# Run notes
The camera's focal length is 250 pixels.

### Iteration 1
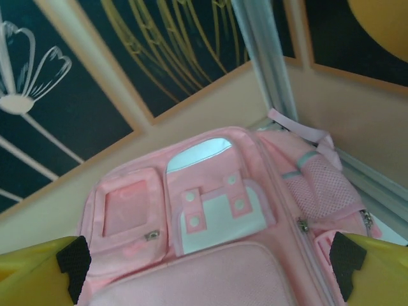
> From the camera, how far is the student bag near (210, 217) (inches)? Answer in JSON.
{"value_in": 11.7}

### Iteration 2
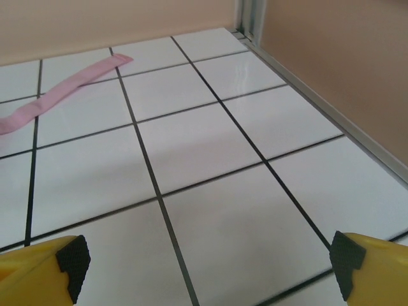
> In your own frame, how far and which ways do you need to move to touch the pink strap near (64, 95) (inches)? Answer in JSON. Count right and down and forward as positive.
{"right_in": -6.7, "down_in": -0.1, "forward_in": 9.2}
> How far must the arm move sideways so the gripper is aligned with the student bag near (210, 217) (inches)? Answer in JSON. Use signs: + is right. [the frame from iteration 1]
{"right_in": 0.2}
